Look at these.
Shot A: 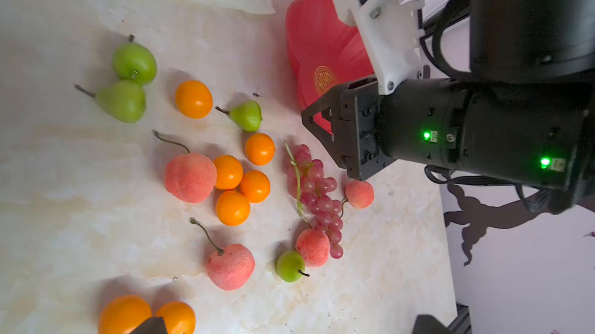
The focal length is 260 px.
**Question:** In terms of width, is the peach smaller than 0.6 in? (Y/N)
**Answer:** N.

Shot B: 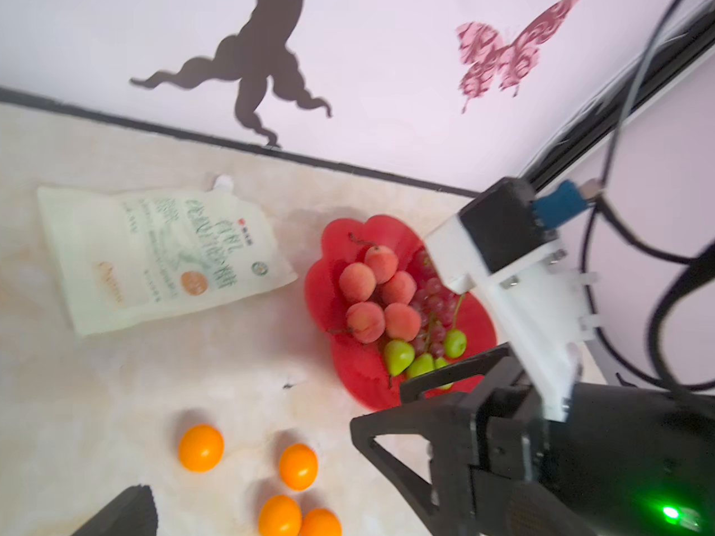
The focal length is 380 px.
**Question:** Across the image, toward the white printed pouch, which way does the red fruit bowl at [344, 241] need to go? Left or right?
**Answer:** Left.

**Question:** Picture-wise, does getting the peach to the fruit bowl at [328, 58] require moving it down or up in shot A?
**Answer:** Up.

